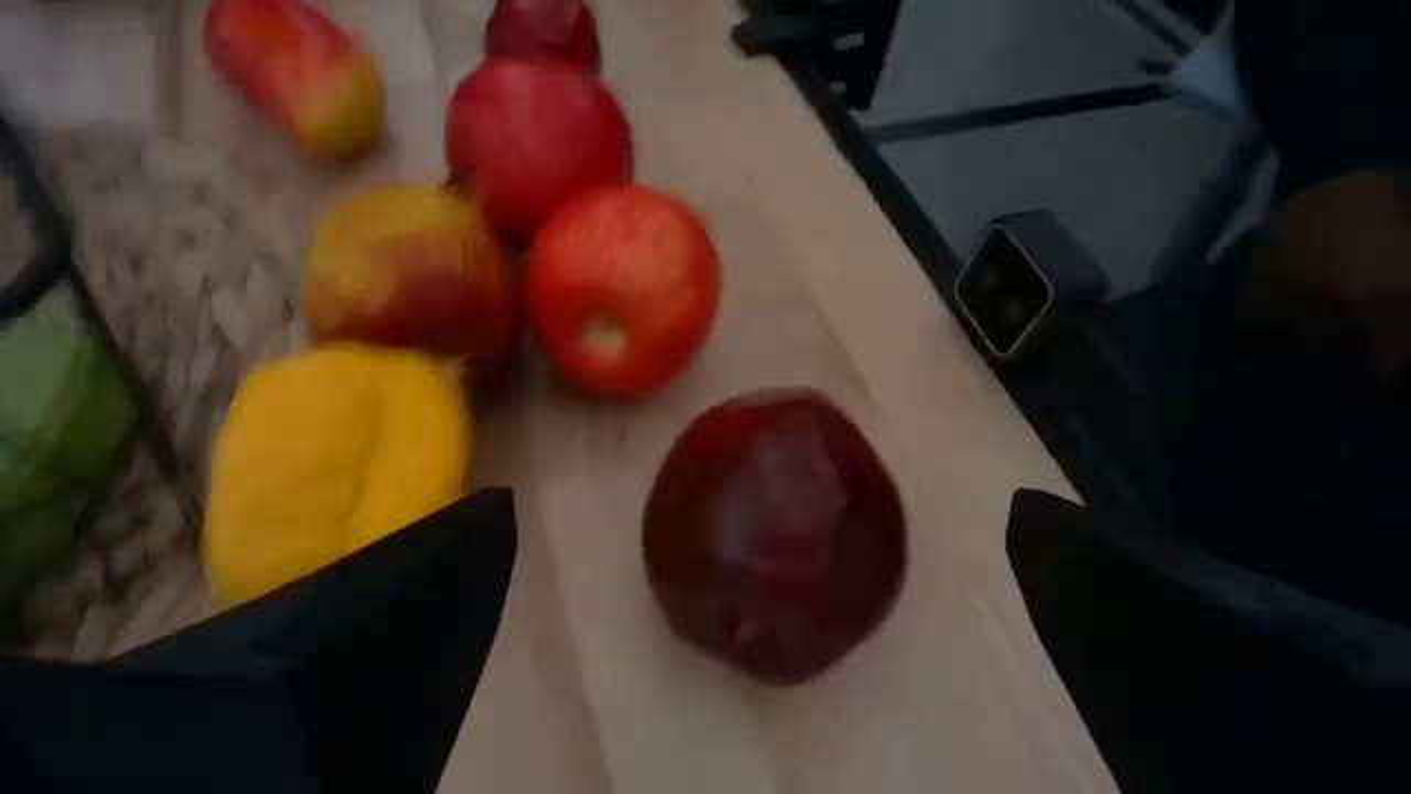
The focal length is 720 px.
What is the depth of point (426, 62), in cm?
40.6
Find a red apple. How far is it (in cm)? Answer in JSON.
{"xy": [772, 521], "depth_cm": 18.6}
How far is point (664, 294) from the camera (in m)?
0.236
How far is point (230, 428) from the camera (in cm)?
18.8
